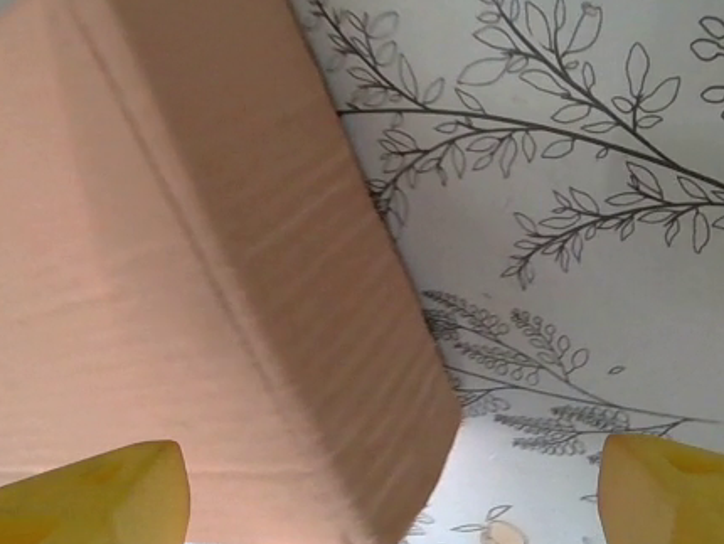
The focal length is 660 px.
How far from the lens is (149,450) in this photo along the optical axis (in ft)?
0.29

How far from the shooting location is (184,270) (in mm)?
100

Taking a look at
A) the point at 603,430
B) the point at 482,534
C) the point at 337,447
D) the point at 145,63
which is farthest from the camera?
the point at 482,534

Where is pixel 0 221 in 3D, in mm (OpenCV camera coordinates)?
(-64, -9, 118)

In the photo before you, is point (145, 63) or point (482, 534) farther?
point (482, 534)

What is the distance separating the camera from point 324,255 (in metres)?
0.11

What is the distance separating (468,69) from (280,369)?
0.190ft

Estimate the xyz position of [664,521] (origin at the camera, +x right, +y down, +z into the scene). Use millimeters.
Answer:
(34, 28, 75)

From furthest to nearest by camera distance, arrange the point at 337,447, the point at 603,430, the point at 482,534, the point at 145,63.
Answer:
1. the point at 482,534
2. the point at 603,430
3. the point at 337,447
4. the point at 145,63

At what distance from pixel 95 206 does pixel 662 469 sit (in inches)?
3.45

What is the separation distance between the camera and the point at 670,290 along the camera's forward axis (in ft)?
0.36

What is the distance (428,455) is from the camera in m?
0.13

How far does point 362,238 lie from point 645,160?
0.167 ft

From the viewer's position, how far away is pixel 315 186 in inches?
4.49

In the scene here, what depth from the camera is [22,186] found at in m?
0.11

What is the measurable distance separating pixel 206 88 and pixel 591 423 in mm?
96

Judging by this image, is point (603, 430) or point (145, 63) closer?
point (145, 63)

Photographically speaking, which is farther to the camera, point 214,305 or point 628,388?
point 628,388

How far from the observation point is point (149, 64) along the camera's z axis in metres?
0.09

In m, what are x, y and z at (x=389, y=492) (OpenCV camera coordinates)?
(0.005, 0.038, 0.116)

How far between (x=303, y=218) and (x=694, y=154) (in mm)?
63

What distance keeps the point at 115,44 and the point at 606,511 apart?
93mm

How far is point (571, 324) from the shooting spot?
12.2 centimetres
